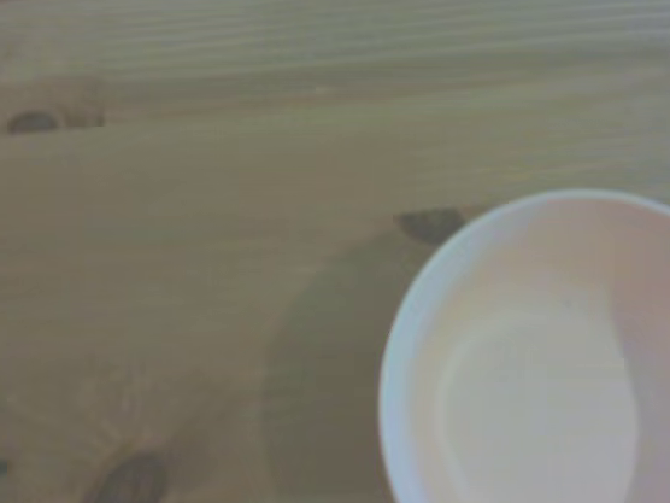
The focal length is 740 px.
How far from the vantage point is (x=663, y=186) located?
0.932ft

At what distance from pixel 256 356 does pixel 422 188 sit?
3.48 inches

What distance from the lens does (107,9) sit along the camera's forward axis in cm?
29.9

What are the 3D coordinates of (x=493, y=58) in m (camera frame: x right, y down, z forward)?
(0.062, -0.076, 0.297)

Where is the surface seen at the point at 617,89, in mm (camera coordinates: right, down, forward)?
(109, -63, 295)

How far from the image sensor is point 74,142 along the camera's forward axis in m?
0.281

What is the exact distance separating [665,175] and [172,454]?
20.7 cm

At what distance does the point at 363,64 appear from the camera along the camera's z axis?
29.5cm

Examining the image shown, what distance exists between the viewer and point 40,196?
275mm

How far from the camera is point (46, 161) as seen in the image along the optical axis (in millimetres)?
279

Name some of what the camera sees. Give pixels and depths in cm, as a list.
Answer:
- bowl [546, 382]: 25.6 cm

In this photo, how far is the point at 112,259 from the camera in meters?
0.269

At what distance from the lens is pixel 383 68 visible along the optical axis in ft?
0.967

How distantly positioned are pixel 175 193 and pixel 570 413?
0.527 feet

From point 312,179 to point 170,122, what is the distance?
5.9 cm
